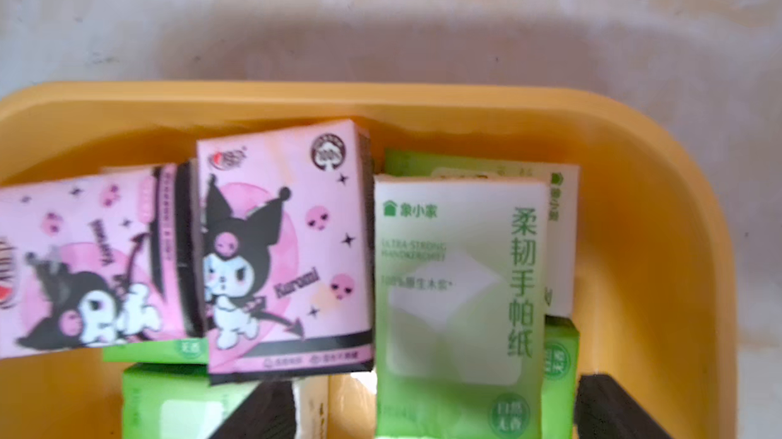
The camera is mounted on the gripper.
Reading this image like a line of English text, which would you reach first, the green pack at <461, 246> or the black cartoon character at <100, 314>? Answer: the black cartoon character
Which side edge, left or right, could the black cartoon character reach only after the longer sideways trip? Answer: right
Trimming the image from the top edge downward, which of the green pack at <461, 246> or the black cartoon character stays visible longer? Answer: the black cartoon character
Suppose the camera were aimed squarely at the pink pack at <284, 185>. Which way, left or right, should it pan to center the green pack at <461, 246>? Answer: right
